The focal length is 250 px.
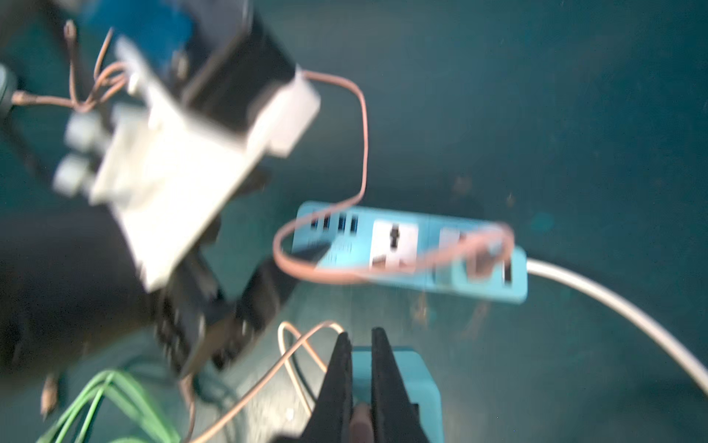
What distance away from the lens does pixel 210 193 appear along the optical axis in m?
0.098

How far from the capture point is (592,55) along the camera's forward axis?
231mm

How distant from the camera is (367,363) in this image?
83 millimetres

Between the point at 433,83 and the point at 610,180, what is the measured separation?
0.171 metres

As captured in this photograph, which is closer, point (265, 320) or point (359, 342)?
point (265, 320)

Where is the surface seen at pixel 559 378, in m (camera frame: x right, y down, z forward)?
(0.159, 0.125, 0.194)

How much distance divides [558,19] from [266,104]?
0.305 metres

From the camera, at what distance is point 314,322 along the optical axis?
0.709ft

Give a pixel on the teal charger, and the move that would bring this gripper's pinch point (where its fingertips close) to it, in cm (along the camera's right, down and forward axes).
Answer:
(418, 379), offset (1.8, -0.4, -2.3)

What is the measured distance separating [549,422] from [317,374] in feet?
0.599

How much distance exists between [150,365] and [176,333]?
0.174 metres

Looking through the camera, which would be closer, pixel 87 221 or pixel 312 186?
pixel 87 221

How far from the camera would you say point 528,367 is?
19.7 centimetres

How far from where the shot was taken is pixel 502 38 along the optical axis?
0.241m

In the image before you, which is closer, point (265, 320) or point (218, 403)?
point (265, 320)

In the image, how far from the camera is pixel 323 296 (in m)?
0.219

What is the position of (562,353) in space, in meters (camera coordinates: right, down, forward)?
(0.164, 0.108, 0.196)

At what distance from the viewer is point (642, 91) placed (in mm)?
222
